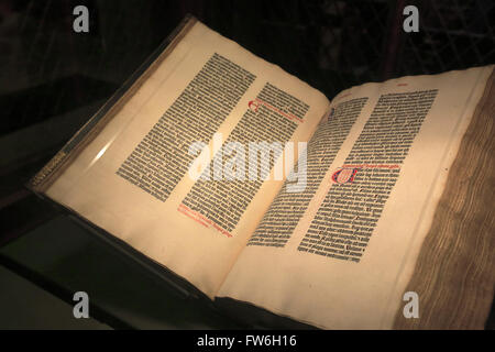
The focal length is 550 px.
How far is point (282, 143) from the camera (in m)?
0.975
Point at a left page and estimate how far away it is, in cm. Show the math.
Position in the image: (164, 157)
Opposite edges: (120, 239), (267, 63)
Size in the image = √((267 - 120)² + (239 - 63)²) = 229 px
True size ≈ 38.0 cm
Distance = focal length × true size / size in the image = 550 × 38.0 / 229 = 91.3 cm
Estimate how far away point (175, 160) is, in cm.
91.7
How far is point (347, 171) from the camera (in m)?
0.865
